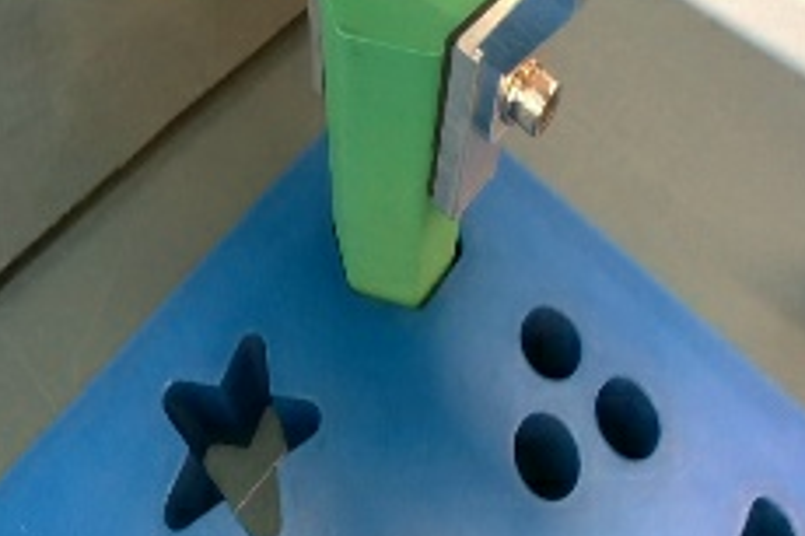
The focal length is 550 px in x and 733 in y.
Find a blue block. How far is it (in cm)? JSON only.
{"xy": [554, 453], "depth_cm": 16.7}
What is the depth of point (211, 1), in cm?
27.2
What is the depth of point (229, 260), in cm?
18.3
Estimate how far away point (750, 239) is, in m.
0.25
